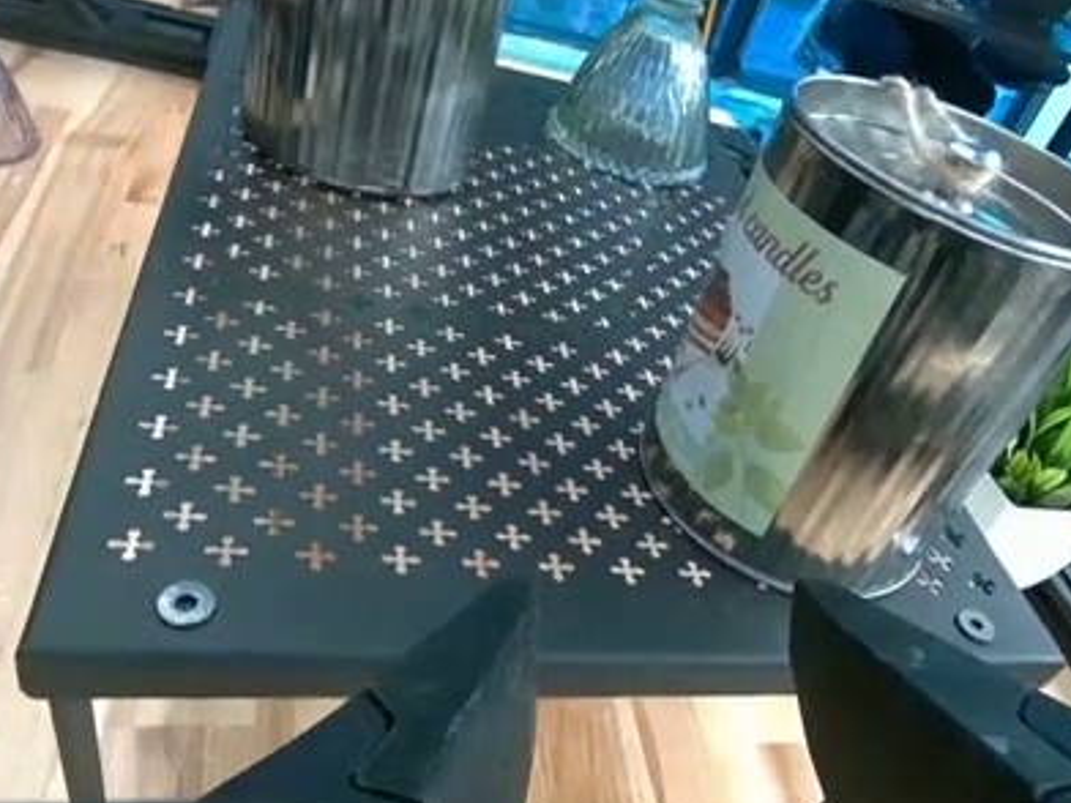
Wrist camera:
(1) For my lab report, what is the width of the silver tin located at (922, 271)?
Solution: 0.066 meters
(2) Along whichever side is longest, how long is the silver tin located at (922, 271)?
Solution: 0.114 meters
